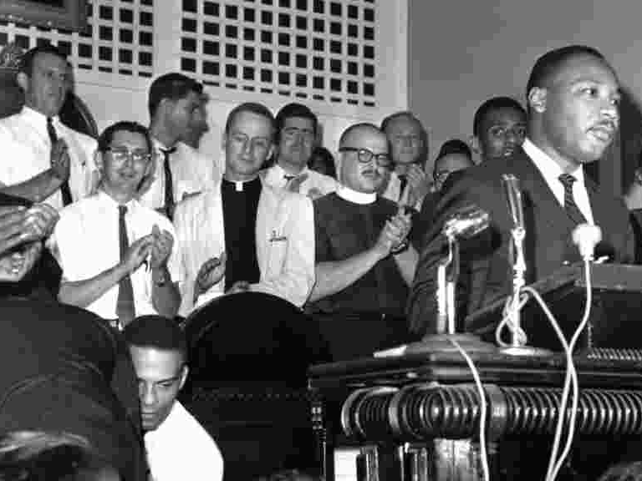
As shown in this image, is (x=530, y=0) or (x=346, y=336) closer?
(x=346, y=336)

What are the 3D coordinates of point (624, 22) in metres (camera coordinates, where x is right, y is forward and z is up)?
(1.91, 8.02, 1.37)

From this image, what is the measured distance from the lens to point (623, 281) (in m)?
2.76

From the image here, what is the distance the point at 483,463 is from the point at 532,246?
1.25 meters

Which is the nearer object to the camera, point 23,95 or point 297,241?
point 297,241

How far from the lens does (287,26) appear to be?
993cm

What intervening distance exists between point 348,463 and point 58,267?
312cm

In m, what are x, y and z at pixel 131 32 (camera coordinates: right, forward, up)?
(-1.37, 9.31, 1.51)

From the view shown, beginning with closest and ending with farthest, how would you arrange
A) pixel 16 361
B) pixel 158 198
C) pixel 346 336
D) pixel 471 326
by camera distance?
pixel 16 361 → pixel 471 326 → pixel 346 336 → pixel 158 198

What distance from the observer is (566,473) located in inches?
111

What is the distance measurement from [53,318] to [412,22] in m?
7.80

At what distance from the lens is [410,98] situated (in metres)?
10.2

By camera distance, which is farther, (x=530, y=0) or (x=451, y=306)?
(x=530, y=0)

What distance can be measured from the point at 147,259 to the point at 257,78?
3.83m

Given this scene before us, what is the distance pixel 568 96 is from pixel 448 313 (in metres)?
1.37

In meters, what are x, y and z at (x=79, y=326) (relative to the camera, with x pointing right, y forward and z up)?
(-0.55, 2.94, -0.20)

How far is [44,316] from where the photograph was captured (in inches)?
115

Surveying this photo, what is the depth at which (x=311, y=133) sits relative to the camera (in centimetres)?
777

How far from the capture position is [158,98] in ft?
25.7

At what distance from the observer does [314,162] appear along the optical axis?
8.34 meters

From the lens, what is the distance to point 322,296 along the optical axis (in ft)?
21.1

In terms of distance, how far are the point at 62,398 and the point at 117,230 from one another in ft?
12.9

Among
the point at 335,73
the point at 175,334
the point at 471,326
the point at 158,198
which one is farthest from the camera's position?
the point at 335,73
